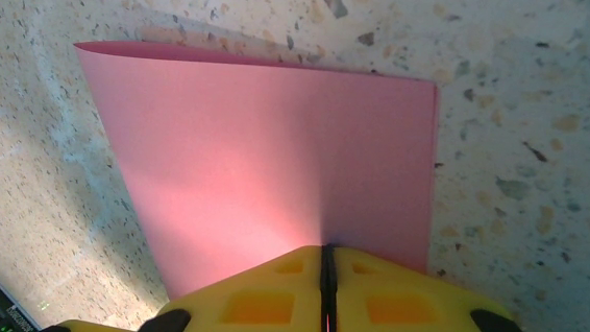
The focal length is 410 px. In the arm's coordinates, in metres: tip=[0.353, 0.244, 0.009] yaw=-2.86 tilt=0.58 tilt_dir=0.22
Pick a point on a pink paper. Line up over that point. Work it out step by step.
Pink paper: at (252, 160)
Where the gripper would land: (331, 262)
Error right in the image ≈ -0.018 m
Error up in the image ≈ 0.023 m
Image right, in the arm's axes = (cos(yaw), sin(yaw)) = (cos(-2.86), sin(-2.86)) = (-0.961, -0.278)
Image up, in the arm's axes = (-sin(yaw), cos(yaw)) = (0.278, -0.961)
Move = error right × image right + error up × image up = -0.018 × (-0.961, -0.278) + 0.023 × (0.278, -0.961) = (0.024, -0.017) m
Target = tip + move = (0.353, 0.244) + (0.024, -0.017) = (0.377, 0.227) m
Length of the move = √(0.024² + (-0.017)²) = 0.029 m
Already lined up (within 0.02 m)? 0.029 ≥ 0.02, so no
